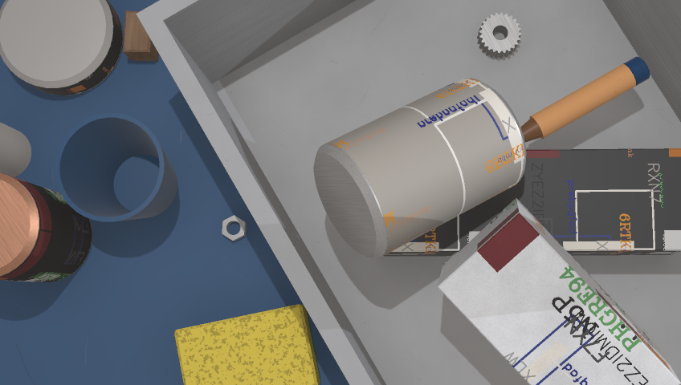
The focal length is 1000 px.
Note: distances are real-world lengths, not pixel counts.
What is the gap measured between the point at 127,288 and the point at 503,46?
0.322m

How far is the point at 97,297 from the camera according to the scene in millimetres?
726

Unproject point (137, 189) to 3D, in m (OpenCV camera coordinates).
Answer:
(-0.147, -0.002, 0.729)

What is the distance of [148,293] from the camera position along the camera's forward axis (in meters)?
0.725

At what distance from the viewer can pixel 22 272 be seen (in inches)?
24.81

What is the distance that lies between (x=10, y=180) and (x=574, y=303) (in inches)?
13.66

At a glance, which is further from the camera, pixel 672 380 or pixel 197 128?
pixel 197 128

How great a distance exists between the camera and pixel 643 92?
72.3cm

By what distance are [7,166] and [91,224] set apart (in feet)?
0.235

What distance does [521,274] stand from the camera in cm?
58.2

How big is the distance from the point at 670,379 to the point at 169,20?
13.95 inches

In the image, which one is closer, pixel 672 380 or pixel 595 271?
pixel 672 380

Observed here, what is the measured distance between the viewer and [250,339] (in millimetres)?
680

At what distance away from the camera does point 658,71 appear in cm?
70.7

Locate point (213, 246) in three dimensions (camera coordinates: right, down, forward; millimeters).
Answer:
(-92, 39, 726)

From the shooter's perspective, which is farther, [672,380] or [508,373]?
[508,373]

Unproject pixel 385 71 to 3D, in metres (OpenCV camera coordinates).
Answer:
(0.033, -0.088, 0.733)

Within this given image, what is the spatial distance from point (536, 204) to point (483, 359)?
0.126 meters

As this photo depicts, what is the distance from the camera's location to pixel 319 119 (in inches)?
28.76

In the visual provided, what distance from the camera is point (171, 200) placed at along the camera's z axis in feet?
2.367

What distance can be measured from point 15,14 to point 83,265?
0.187 metres
